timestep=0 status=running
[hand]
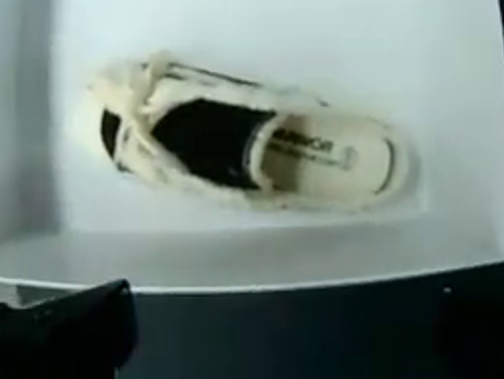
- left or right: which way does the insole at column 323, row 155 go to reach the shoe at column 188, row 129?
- Left
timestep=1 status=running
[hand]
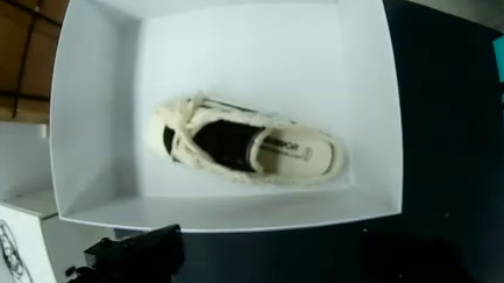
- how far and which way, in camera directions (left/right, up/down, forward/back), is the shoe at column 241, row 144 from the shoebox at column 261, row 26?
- 0.7 inches left; 7.0 inches down; 2.5 inches back
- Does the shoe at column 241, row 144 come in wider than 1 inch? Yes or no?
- Yes
